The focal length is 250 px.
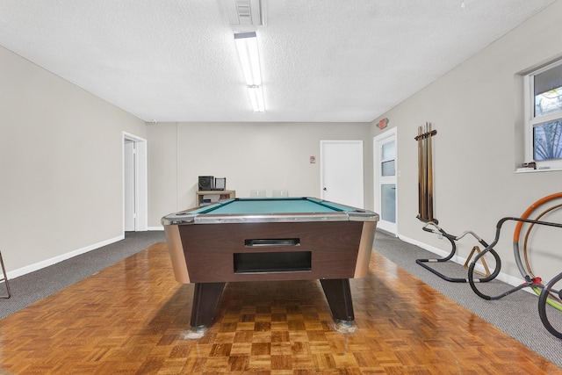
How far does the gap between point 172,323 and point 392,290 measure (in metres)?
1.87

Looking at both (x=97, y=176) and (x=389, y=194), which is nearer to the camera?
(x=97, y=176)

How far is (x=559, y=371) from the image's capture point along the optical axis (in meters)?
1.24

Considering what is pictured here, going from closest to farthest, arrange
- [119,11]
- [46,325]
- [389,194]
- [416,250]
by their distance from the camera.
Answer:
[46,325] < [119,11] < [416,250] < [389,194]

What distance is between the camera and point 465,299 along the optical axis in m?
2.05

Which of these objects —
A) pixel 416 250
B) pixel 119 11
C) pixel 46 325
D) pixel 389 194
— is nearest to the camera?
pixel 46 325

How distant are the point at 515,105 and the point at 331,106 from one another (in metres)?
2.65

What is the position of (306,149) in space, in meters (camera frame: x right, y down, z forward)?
(0.57, -0.87, 5.65)

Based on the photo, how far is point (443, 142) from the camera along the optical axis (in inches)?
129

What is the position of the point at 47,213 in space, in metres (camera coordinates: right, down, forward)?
(-2.88, 0.33, 3.04)

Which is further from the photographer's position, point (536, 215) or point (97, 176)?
point (97, 176)

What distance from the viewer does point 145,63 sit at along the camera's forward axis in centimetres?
289

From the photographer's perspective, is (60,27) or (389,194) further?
(389,194)

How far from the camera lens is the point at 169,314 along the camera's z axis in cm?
187

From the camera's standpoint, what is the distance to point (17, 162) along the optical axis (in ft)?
8.77

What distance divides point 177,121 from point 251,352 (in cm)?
518

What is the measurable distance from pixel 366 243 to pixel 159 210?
16.8 ft

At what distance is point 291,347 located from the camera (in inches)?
57.6

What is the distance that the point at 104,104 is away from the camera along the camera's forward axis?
411cm

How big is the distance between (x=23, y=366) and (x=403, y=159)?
15.9 ft

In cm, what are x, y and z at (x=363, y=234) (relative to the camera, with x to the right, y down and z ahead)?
(51, 29, 152)

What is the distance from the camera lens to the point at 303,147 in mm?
5648

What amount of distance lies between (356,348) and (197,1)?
2.69 meters
